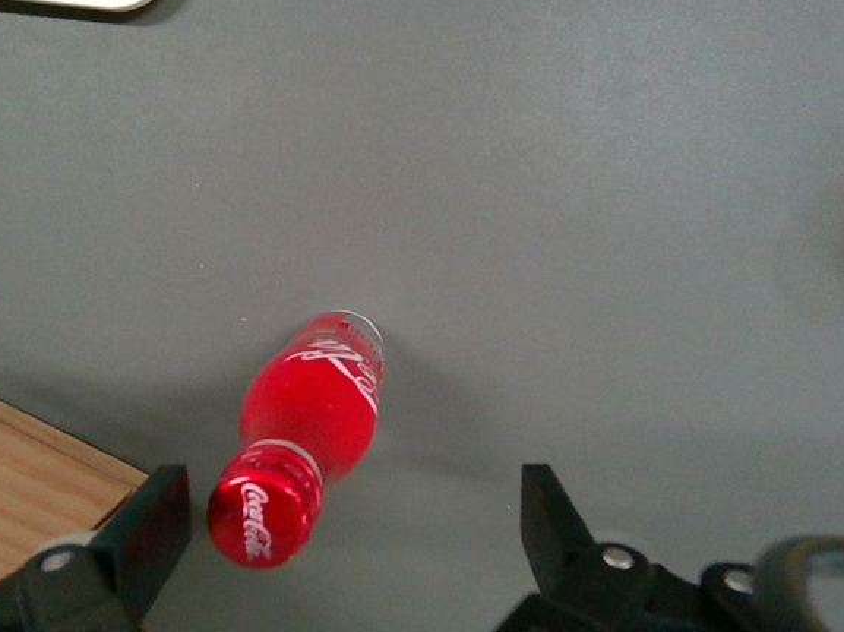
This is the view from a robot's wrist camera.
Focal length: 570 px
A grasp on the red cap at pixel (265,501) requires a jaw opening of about 1 inch.
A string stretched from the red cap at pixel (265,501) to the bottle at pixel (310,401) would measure 2 inches.
